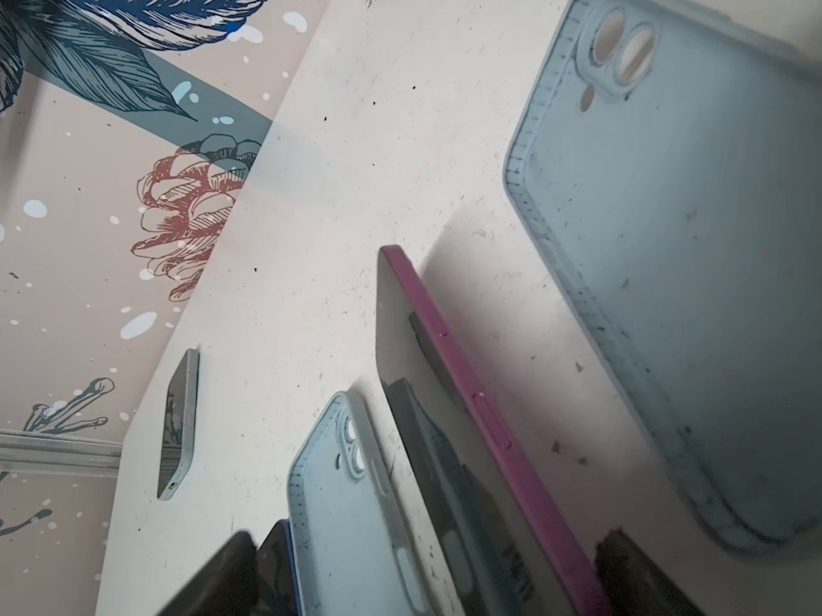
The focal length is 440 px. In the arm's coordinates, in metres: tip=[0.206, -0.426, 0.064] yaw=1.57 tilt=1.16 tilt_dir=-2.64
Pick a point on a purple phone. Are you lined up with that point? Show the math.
Purple phone: pixel (532, 588)
Going straight down, the gripper lands at: (566, 548)
Gap right in the image: about 0.017 m (measured parallel to the ground, though from here the point appears left of the landing spot)
Gap up in the image: about -0.006 m
Image right, in the arm's axes = (cos(yaw), sin(yaw)) = (cos(1.57), sin(1.57)) = (0.001, 1.000)
Image up, in the arm's axes = (-sin(yaw), cos(yaw)) = (-1.000, 0.001)
Move = gap right * image right + gap up * image up = 0.017 * (0.001, 1.000) + (-0.006) * (-1.000, 0.001) = (0.006, 0.017) m
New position = tip + move = (0.206, -0.426) + (0.006, 0.017) = (0.212, -0.409) m
Length of the move = sqrt(0.006^2 + 0.017^2) = 0.018 m
Lined up (within 0.02 m)? 0.018 < 0.02, so yes
